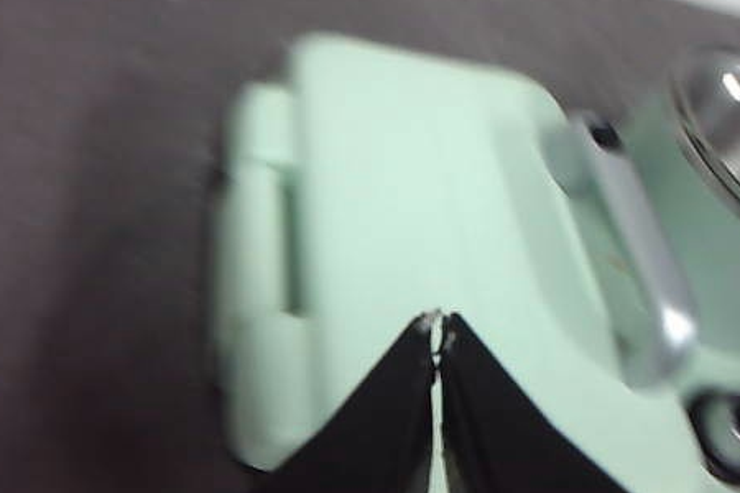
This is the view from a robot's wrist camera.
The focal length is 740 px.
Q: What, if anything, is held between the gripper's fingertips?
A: Nothing appears to be held between the fingertips.
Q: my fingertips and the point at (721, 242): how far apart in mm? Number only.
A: 276
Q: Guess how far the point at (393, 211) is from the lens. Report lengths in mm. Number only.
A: 331
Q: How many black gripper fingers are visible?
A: Two
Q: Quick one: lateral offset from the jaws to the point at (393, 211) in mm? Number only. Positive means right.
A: -20
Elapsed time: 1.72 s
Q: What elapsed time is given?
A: 1.72 s
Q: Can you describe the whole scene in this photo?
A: A blurry close-up shows a pale mint-green object with a silver bar-shaped handle, resting on a dark greyish-brown surface. Part of a shiny, round metallic piece shows at the right edge. Two black gripper fingers reach in from the bottom.
